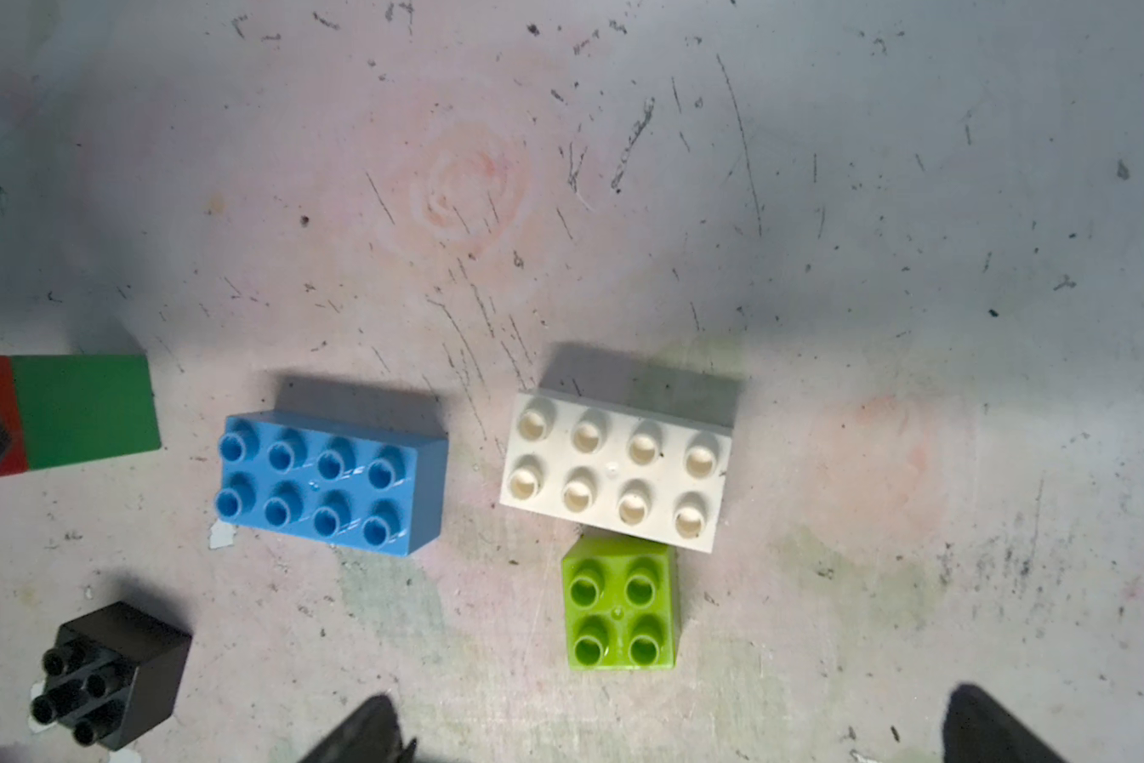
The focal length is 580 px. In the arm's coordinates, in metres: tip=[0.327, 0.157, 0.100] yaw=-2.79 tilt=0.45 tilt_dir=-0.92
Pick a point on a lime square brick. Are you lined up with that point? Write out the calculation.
Lime square brick: pixel (621, 610)
Going straight down, the gripper lands at: (702, 546)
Gap right in the picture ≈ -0.023 m
Gap up in the picture ≈ -0.013 m
Picture right, in the arm's axes = (cos(yaw), sin(yaw)) = (cos(-2.79), sin(-2.79)) = (-0.939, -0.344)
Picture up, in the arm's axes = (-sin(yaw), cos(yaw)) = (0.344, -0.939)
Move = gap right × picture right + gap up × picture up = -0.023 × (-0.939, -0.344) + (-0.013) × (0.344, -0.939) = (0.017, 0.020) m
New position = tip + move = (0.327, 0.157) + (0.017, 0.020) = (0.344, 0.177) m
Length of the move = √(0.017² + 0.020²) = 0.026 m
Lined up (within 0.02 m)? 0.026 ≥ 0.02, so no
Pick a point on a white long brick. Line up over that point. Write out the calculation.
White long brick: pixel (617, 466)
Going straight down, the gripper lands at: (702, 546)
Gap right in the picture ≈ -0.023 m
Gap up in the picture ≈ 0.027 m
Picture right, in the arm's axes = (cos(yaw), sin(yaw)) = (cos(-2.79), sin(-2.79)) = (-0.939, -0.344)
Picture up, in the arm's axes = (-sin(yaw), cos(yaw)) = (0.344, -0.939)
Move = gap right × picture right + gap up × picture up = -0.023 × (-0.939, -0.344) + 0.027 × (0.344, -0.939) = (0.031, -0.017) m
New position = tip + move = (0.327, 0.157) + (0.031, -0.017) = (0.358, 0.140) m
Length of the move = √(0.031² + (-0.017)²) = 0.035 m
Lined up before the move (within 0.02 m)? 0.035 ≥ 0.02, so no
